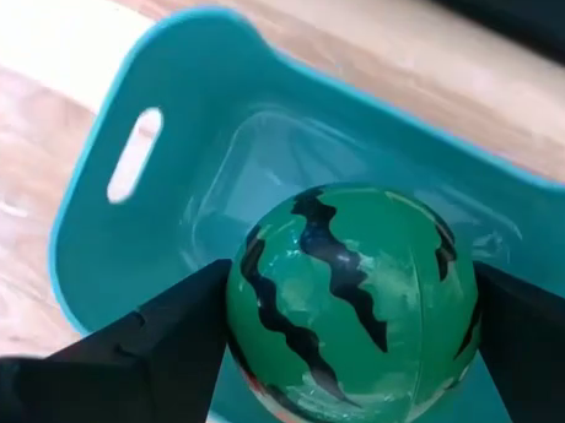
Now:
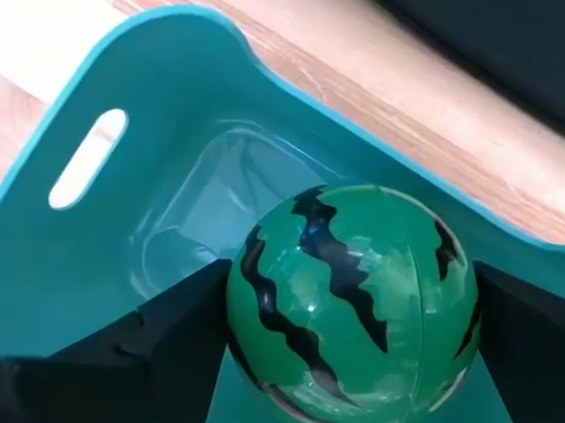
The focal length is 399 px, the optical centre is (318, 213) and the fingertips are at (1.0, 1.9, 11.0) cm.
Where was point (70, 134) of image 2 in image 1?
[117, 135]
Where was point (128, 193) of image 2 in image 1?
[172, 181]
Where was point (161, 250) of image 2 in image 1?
[208, 230]
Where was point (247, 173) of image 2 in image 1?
[279, 152]
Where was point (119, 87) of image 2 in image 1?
[153, 88]
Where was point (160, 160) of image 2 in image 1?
[197, 148]
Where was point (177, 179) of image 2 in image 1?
[215, 164]
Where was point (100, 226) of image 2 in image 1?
[152, 213]
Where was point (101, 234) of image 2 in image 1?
[154, 221]
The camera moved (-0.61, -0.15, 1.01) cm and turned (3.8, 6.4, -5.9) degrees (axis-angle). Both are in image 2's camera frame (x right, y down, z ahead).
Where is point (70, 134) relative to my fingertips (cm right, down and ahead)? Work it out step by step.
In image 1: (117, 135)
Lens distortion: small
Corrected for the turn = (117, 135) rotated by (-3.8, -6.4, 5.9) degrees = (69, 134)
Shift in x = 69 − 70 = -1 px, too small to triangulate
Depth ≈ 10.4 cm
Right of the camera = (x − centre x) × depth / focal length = (70 − 318) × 10.4 / 399 = -6.5 cm
Down from the camera = (y − centre y) × depth / focal length = (134 − 213) × 10.4 / 399 = -2.1 cm
Offset = (right, down, depth) − fingertips = (-6.5, -2.1, 10.4) − (1.0, 1.9, 11.0) = (-7.5, -4.0, -0.6) cm
Between the fingers? no
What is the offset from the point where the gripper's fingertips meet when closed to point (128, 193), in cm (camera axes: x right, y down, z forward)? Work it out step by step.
In image 1: (172, 181)
Lens distortion: small
Corrected for the turn = (172, 181) rotated by (-3.8, -6.4, 5.9) degrees = (123, 189)
Shift in x = 123 − 128 = -5 px, too small to triangulate
Depth ≈ 13.7 cm
Right of the camera = (x − centre x) × depth / focal length = (128 − 318) × 13.7 / 399 = -6.5 cm
Down from the camera = (y − centre y) × depth / focal length = (193 − 213) × 13.7 / 399 = -0.7 cm
Offset = (right, down, depth) − fingertips = (-6.5, -0.7, 13.7) − (1.0, 1.9, 11.0) = (-7.5, -2.6, 2.7) cm
Between the fingers? no
